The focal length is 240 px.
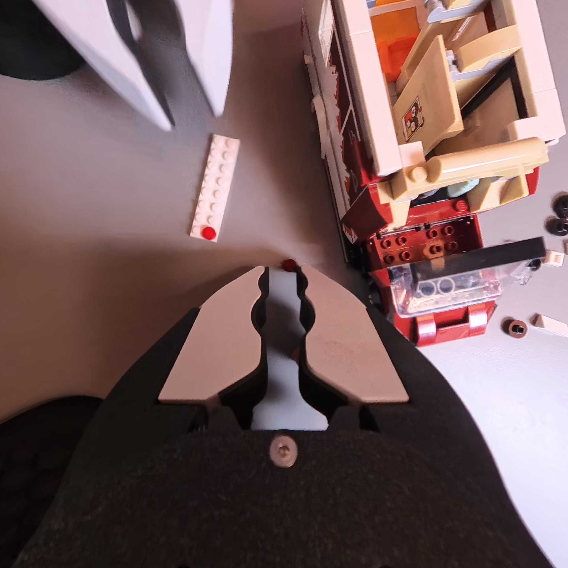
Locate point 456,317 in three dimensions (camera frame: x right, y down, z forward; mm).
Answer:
(80, 15, 111)

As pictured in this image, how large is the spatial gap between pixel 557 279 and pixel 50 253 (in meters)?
0.31

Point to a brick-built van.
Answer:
[430,153]

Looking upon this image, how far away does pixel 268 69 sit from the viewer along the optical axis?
149 mm

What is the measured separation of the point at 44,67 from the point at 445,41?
0.22 meters

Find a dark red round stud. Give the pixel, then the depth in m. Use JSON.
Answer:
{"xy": [289, 265], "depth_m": 0.144}

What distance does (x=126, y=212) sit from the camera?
148mm

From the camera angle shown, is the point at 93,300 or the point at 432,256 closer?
the point at 432,256

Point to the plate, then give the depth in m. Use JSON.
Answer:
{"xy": [215, 184], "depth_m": 0.147}

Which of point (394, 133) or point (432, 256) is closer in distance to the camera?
point (394, 133)

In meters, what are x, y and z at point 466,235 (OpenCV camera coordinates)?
(0.091, -0.024, 0.119)

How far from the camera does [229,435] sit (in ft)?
0.17

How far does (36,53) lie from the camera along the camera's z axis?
0.14 meters

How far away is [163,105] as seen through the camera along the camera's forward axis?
0.349ft

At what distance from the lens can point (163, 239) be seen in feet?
0.49

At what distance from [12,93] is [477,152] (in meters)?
0.26

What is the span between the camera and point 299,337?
14.7 cm

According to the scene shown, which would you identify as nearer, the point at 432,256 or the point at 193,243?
the point at 432,256

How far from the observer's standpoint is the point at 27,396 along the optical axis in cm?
14.6

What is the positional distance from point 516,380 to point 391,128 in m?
0.17
